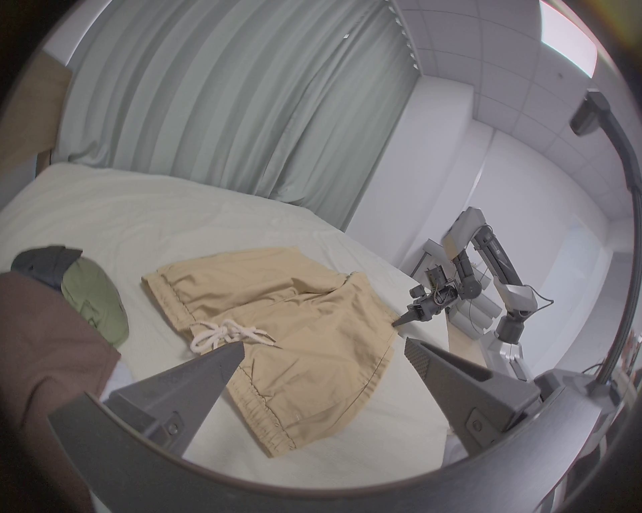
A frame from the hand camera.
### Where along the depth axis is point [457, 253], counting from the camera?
15.4 inches

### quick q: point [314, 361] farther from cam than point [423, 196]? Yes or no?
no

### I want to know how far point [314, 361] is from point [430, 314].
13.8 inches

